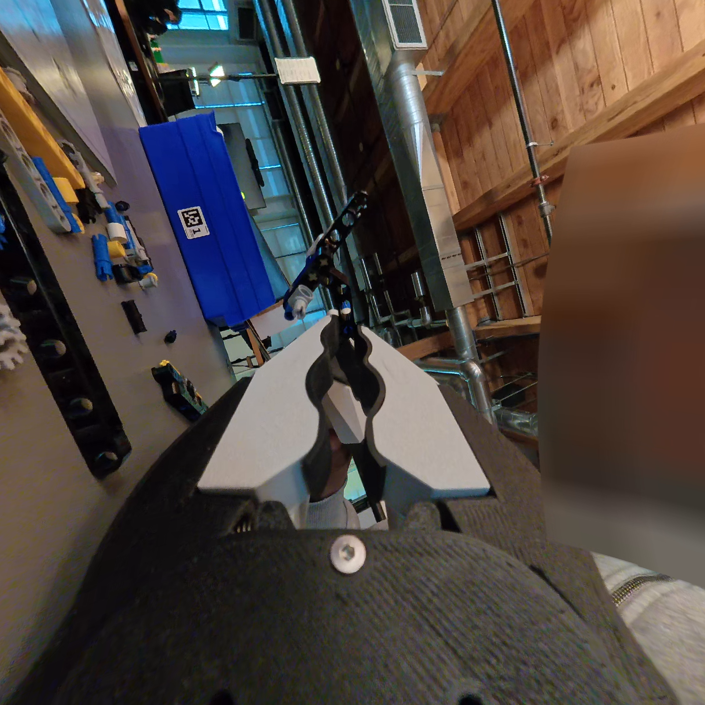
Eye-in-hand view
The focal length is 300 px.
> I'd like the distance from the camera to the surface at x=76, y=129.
14.1 centimeters
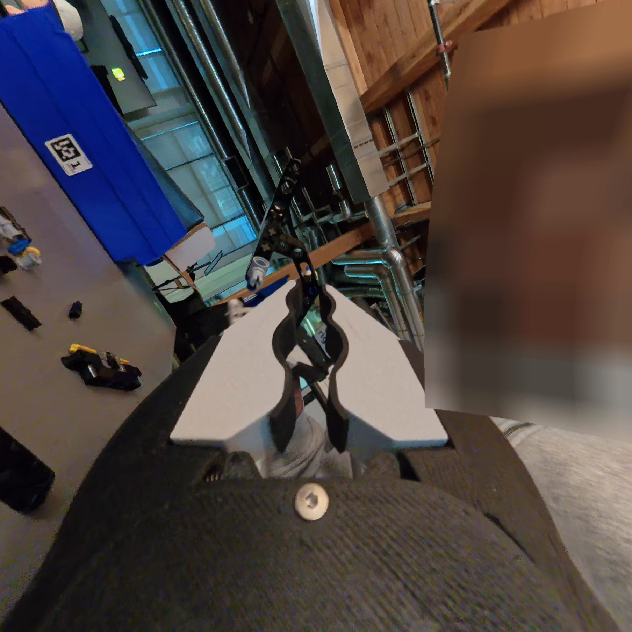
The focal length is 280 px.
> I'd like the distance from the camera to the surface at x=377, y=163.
276.3 centimeters
